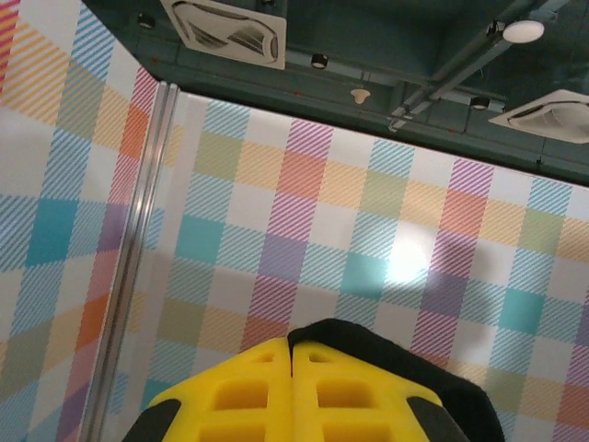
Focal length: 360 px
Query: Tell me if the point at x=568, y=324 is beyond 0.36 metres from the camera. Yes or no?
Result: Yes
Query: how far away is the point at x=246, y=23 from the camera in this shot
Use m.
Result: 2.600 metres
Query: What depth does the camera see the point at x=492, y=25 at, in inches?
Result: 86.8 inches
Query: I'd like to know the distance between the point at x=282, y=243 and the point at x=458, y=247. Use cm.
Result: 36.9 centimetres
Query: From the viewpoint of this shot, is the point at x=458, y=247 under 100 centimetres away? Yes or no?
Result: Yes
